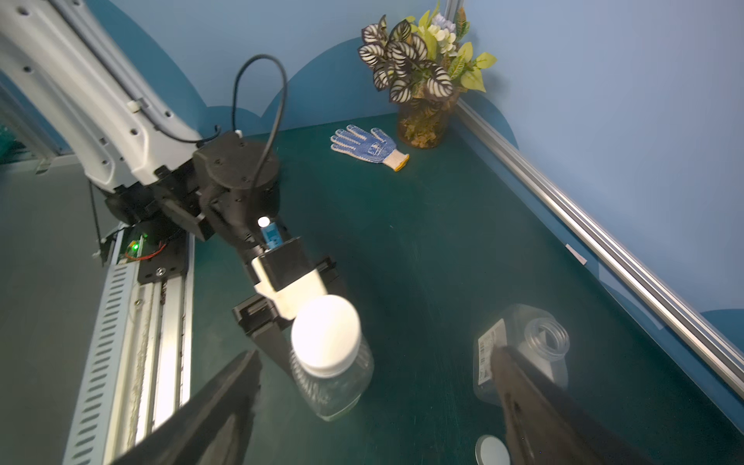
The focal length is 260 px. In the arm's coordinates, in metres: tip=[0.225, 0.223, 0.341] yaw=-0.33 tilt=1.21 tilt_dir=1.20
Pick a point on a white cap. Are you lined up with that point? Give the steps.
White cap: pixel (326, 328)
Where the gripper would land if lowered vertically: (350, 445)
Offset right in the image ≈ -0.026 m
Offset up in the image ≈ 0.030 m
Image right, in the arm's axes = (cos(yaw), sin(yaw)) = (cos(-0.33), sin(-0.33)) = (0.946, -0.324)
Image up, in the arm's axes = (-sin(yaw), cos(yaw)) = (0.324, 0.946)
Move = offset right × image right + offset up × image up = -0.026 × (0.946, -0.324) + 0.030 × (0.324, 0.946) = (-0.015, 0.037) m
New position = tip + move = (0.225, 0.223) + (-0.015, 0.037) = (0.210, 0.260) m
Distance to move = √((-0.015)² + 0.037²) = 0.040 m
Lined up (within 0.02 m)? 0.040 ≥ 0.02, so no
